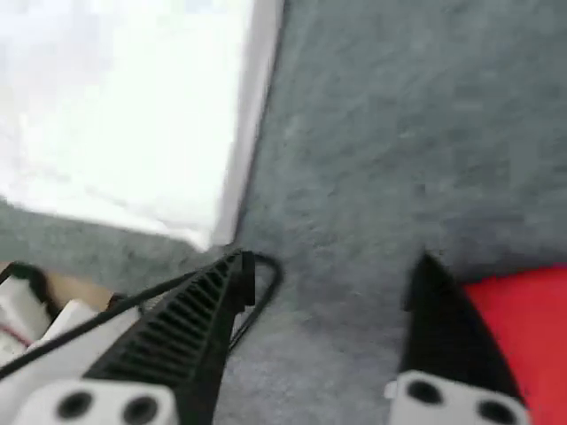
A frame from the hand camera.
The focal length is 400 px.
Where along the depth axis is the red shirt located at (523,310), counting from the camera? Answer in cm. Digits only.
17.1
Relative to the camera, is point (124,168) farther off than point (65,287)?
No.
Can you tell how far point (423,97) is from the camera? Answer in cm. Digits only.
15.6
Say which is more distant from the camera: point (262,139) or point (116,257).
point (116,257)
Estimate, in the real 3D scene, the distance from the red shirt located at (523,310) to point (455,178). Answer in cm. Digits only.
6.3
Along the viewing direction, how far away is point (455,178)? Answer in cm. Digits only.
17.0
How far does point (347,220) lie from the point of view of this shot? Answer in cm. Digits only.
18.1
